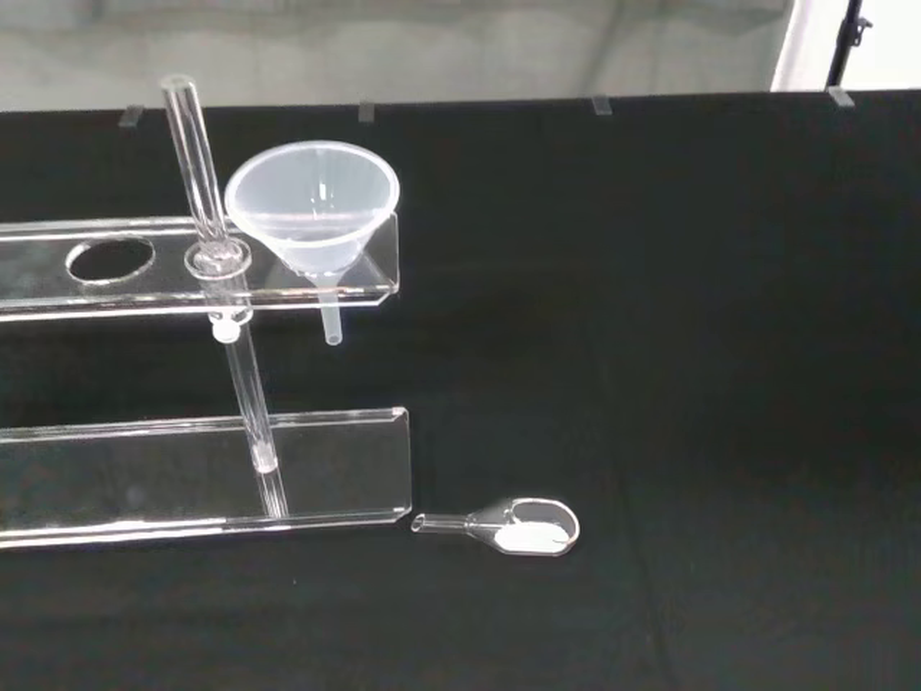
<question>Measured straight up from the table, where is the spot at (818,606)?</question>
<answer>0.0 centimetres</answer>
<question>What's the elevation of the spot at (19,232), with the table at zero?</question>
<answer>18.6 centimetres</answer>
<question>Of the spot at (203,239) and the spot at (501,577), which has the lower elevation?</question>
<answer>The spot at (501,577)</answer>
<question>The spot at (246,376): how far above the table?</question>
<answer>9.7 centimetres</answer>
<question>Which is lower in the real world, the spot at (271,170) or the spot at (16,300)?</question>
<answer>The spot at (16,300)</answer>
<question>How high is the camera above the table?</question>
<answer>47.4 centimetres</answer>
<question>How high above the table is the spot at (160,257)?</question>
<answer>18.4 centimetres</answer>
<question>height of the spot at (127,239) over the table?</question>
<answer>18.2 centimetres</answer>
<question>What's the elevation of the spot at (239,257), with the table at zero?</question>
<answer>18.7 centimetres</answer>
